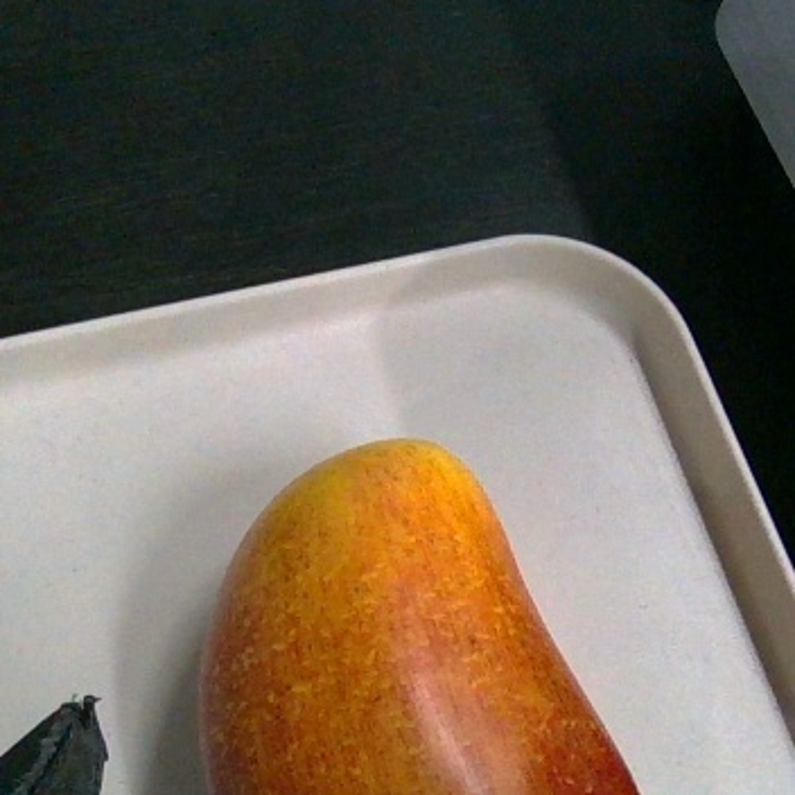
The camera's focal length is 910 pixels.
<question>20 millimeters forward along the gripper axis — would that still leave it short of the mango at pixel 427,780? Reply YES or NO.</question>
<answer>NO</answer>
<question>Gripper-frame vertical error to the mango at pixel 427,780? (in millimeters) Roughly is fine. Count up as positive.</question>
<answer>-21</answer>
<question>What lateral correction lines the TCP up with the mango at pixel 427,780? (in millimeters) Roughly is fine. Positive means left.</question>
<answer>3</answer>
